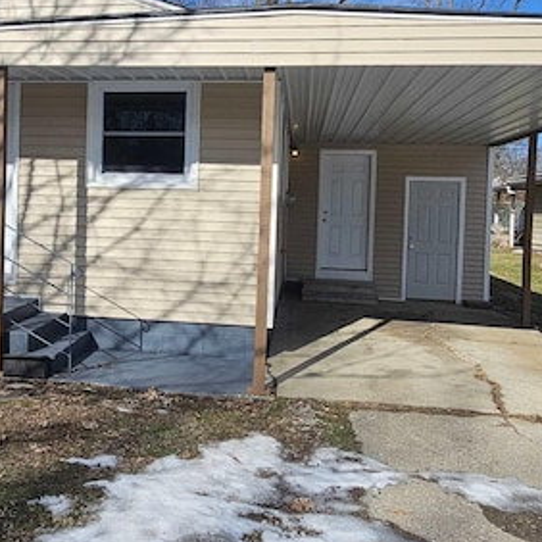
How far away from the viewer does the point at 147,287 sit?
6912mm

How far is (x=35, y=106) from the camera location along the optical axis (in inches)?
271

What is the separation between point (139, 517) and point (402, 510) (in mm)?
1386

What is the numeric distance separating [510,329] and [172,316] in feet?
16.8

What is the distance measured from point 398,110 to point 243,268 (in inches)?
109

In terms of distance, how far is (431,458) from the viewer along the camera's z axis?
184 inches

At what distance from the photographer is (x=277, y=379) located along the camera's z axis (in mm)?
6335

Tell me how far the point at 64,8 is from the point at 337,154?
19.7 feet

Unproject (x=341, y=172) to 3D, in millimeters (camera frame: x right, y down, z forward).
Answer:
(1168, -1750, 12148)

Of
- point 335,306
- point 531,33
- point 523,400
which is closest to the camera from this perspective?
point 531,33

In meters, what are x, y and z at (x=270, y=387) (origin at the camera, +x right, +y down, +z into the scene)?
(-0.04, 0.97, 6.00)

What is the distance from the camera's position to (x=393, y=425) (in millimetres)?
5286

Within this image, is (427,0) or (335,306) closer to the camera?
(335,306)

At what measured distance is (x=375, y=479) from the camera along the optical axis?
13.9 ft

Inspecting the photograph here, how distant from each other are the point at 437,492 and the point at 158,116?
14.4 ft

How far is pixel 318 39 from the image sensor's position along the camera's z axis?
17.5ft

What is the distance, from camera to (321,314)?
34.1 ft

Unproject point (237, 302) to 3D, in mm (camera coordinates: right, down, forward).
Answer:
(-360, 300, 6894)

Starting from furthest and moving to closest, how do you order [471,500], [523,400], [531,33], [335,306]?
[335,306] → [523,400] → [531,33] → [471,500]

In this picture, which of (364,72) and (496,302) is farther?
(496,302)

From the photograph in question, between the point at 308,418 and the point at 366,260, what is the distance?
7.09 meters

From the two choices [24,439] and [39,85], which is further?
[39,85]

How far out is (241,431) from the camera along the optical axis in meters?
4.90
